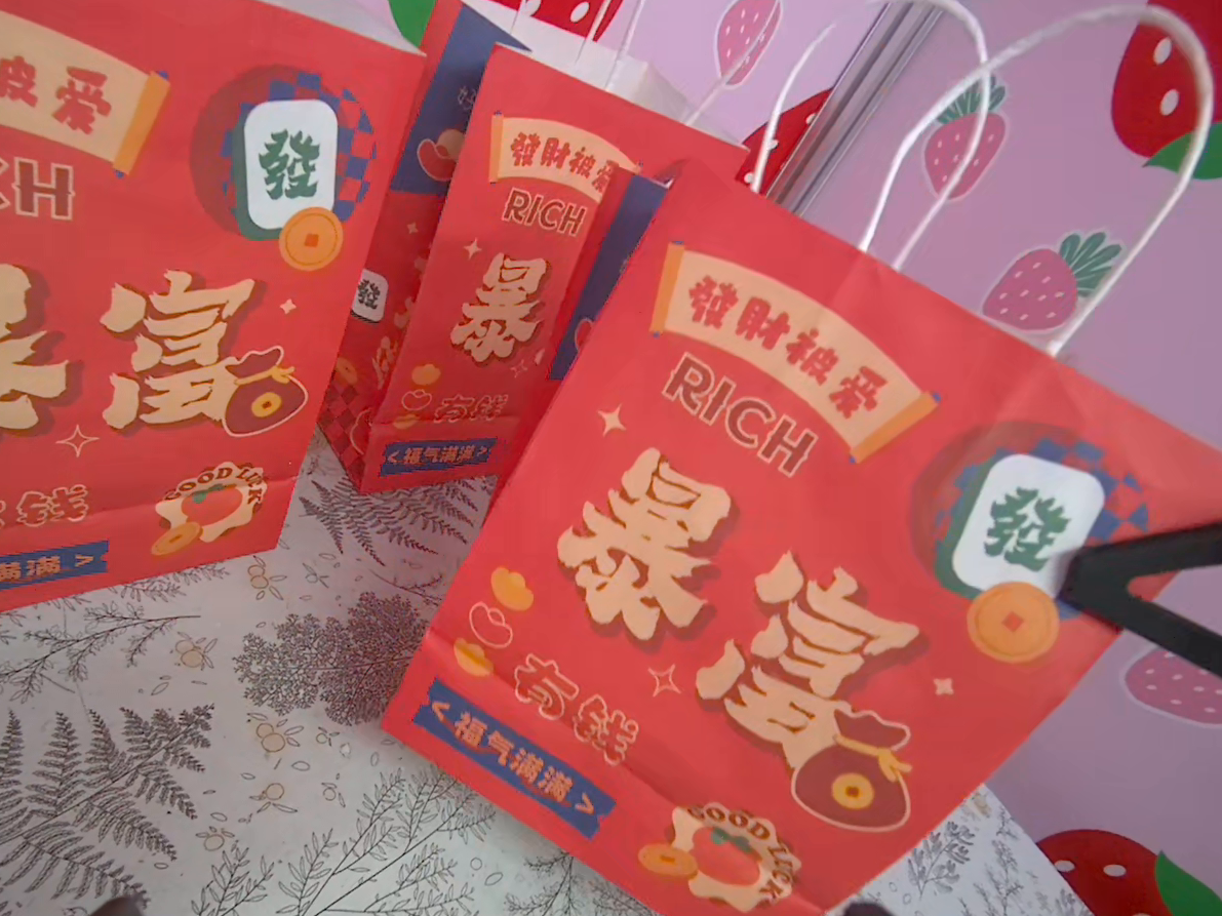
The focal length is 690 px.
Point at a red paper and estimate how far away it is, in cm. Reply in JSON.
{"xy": [553, 133], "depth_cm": 35.4}
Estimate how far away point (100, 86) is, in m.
0.196
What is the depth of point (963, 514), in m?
0.222
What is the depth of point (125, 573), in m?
0.353
